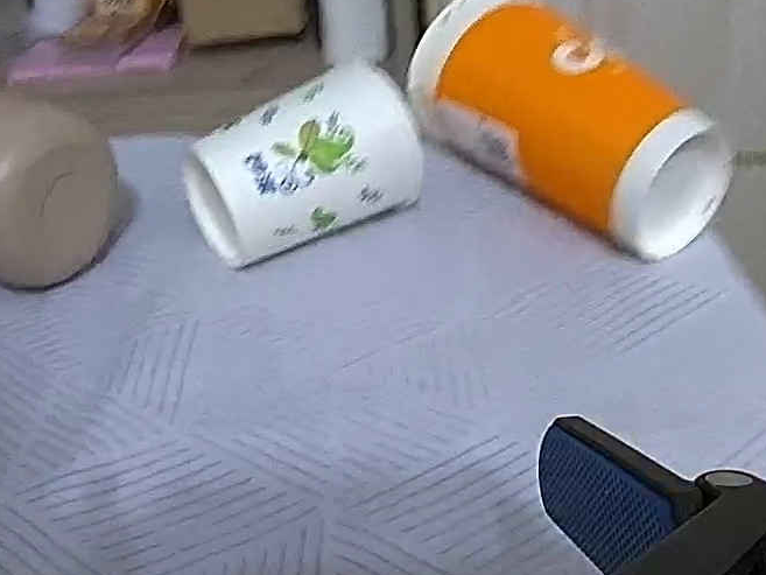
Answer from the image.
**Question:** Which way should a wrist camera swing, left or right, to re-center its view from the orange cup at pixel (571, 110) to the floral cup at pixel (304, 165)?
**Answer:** Left

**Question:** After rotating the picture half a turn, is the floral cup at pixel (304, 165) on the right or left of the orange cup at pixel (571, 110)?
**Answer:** Right

